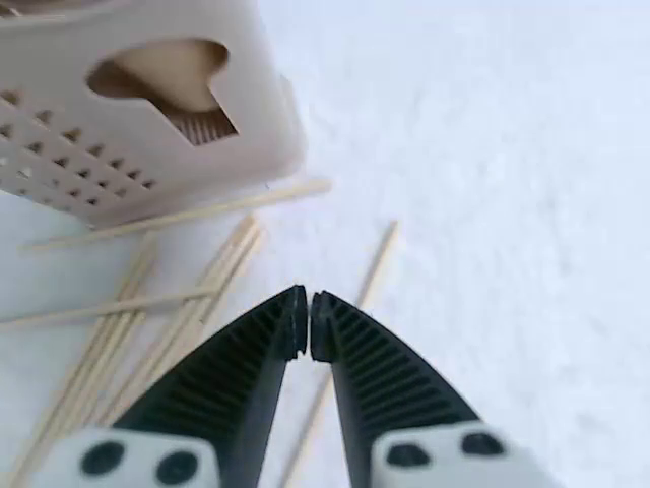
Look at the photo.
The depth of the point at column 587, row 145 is 0.276 meters.
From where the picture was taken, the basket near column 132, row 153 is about 0.205 meters away.
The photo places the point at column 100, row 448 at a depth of 0.074 meters.
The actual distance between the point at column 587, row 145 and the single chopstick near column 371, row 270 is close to 0.150 meters.
